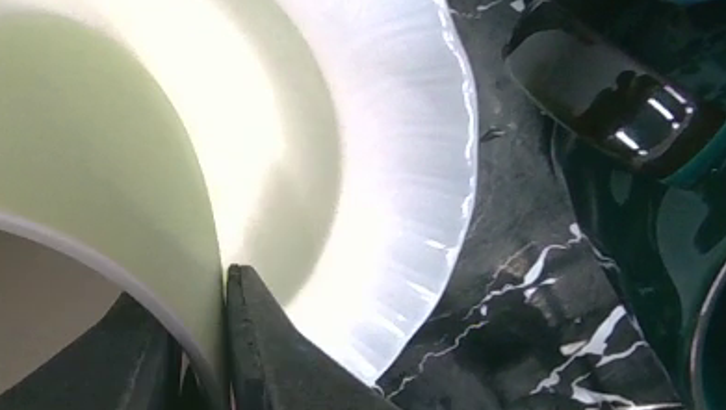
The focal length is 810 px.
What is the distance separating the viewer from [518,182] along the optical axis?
227 mm

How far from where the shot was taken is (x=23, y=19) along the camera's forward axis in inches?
6.38

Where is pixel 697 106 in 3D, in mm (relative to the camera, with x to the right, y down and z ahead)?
(53, -16, 142)

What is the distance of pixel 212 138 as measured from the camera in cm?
18.9

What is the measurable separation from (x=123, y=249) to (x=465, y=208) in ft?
0.33

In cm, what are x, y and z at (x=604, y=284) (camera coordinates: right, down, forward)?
(6.8, 2.3, 24.8)

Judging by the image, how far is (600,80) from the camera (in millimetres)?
141

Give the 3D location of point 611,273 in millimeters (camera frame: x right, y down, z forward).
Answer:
(51, 14, 182)

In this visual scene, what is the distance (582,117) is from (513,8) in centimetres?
6.7

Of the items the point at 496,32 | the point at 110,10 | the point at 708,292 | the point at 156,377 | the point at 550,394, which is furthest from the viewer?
the point at 550,394

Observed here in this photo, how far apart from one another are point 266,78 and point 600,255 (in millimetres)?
83

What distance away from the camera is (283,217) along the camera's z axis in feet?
0.65

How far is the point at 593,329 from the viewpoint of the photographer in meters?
0.26

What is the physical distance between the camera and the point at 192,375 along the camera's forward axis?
0.364ft

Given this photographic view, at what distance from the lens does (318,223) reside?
193 mm

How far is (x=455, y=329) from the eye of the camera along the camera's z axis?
0.821ft

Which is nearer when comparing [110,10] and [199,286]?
[199,286]

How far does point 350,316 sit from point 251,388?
11.2 cm

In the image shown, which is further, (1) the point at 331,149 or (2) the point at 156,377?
(1) the point at 331,149

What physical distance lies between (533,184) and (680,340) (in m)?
0.09

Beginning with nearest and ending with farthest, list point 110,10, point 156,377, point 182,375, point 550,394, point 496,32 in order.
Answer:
point 156,377, point 182,375, point 110,10, point 496,32, point 550,394

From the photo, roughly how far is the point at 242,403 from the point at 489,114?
13.8 centimetres

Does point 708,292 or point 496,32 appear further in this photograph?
point 496,32
